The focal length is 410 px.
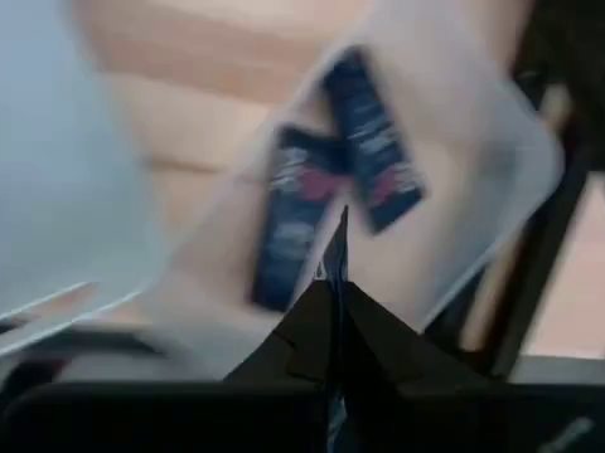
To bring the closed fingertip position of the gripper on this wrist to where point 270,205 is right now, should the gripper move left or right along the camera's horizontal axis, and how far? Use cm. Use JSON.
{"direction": "left", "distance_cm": 2.6}

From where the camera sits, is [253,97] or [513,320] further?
[513,320]

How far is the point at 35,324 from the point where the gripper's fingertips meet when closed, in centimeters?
12.4

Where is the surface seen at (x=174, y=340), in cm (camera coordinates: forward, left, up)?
(25.2, 8.0, -7.1)

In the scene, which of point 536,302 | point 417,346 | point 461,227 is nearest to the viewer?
point 417,346

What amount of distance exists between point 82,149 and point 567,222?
298mm

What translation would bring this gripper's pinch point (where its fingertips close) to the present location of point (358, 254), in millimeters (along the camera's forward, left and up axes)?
(157, -28, 1)

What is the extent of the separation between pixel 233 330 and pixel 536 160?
7.77 inches

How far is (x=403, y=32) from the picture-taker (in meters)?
0.232

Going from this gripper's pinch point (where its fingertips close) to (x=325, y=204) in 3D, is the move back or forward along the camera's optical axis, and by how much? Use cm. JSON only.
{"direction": "forward", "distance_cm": 12.6}

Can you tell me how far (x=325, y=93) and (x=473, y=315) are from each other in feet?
0.618

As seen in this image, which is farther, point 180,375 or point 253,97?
point 180,375

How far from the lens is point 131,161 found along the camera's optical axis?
21.4cm

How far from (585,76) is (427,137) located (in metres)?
0.082

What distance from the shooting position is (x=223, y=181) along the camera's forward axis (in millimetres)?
232

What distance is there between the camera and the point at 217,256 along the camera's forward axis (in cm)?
24.3

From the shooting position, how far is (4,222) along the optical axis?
20.8 cm

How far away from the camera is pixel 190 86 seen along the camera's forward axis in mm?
213

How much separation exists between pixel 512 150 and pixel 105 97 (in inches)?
8.44

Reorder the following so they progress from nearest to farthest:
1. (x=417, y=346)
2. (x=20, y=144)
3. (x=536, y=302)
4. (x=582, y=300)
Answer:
(x=417, y=346) → (x=20, y=144) → (x=536, y=302) → (x=582, y=300)

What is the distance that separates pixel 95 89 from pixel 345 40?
0.438 ft

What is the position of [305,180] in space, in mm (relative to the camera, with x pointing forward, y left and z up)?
(227, -2, 25)

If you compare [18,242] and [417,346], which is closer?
[417,346]

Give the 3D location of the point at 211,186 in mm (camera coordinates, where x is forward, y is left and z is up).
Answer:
(231, 52, 22)

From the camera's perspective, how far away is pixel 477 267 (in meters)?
0.207

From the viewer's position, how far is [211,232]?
0.780 ft

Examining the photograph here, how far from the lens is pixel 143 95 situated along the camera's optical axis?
20.8 centimetres
